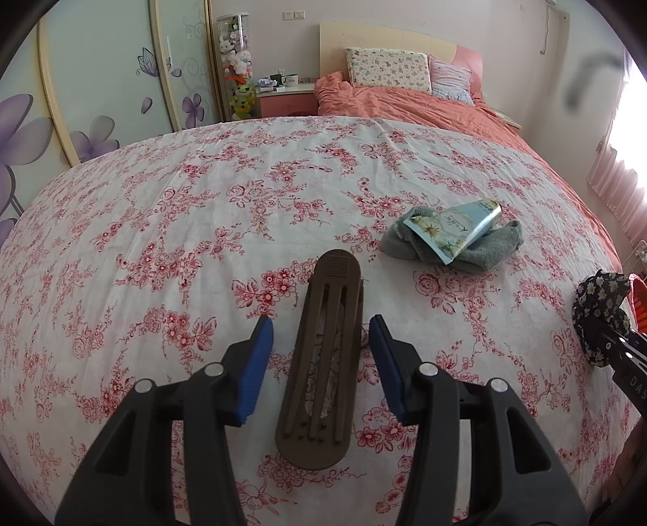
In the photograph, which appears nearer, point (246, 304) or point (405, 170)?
point (246, 304)

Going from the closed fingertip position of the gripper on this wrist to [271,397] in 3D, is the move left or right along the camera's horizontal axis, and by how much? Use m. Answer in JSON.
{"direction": "left", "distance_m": 0.024}

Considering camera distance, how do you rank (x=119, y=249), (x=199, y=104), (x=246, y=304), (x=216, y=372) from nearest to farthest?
(x=216, y=372) < (x=246, y=304) < (x=119, y=249) < (x=199, y=104)

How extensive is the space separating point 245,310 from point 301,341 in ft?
0.127

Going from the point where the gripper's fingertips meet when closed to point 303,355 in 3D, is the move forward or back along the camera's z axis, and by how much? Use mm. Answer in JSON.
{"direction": "back", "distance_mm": 18}

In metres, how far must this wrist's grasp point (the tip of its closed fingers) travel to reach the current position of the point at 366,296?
0.033

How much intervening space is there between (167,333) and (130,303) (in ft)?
0.145

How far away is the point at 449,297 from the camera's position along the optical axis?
0.460 feet

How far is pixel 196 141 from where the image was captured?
0.294m

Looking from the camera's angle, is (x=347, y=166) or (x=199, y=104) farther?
(x=199, y=104)

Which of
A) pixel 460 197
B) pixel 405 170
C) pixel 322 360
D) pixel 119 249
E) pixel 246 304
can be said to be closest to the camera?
pixel 322 360

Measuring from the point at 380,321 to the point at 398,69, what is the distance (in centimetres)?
206.3

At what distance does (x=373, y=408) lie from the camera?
0.102 meters

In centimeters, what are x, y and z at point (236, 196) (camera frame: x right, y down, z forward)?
(-7.4, -5.9, 20.1)

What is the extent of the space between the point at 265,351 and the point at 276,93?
1886 millimetres

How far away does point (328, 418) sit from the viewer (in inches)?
3.73

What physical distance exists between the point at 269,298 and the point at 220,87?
7.498 feet

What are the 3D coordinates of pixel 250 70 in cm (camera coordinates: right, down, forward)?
(-56.7, -154.0, 147.0)

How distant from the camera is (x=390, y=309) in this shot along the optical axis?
0.136m

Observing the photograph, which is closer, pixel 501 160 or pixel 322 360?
pixel 322 360

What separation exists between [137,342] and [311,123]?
32.8 cm

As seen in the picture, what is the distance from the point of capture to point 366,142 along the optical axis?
0.267 metres

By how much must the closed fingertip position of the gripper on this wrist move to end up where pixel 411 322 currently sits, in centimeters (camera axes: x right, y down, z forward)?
(5.1, -0.2, 0.0)

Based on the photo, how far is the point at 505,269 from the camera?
0.505 feet

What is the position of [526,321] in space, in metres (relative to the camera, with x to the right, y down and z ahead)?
(0.142, 0.039, 0.126)

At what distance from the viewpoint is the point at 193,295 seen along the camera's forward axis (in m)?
0.139

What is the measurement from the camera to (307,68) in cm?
159.3
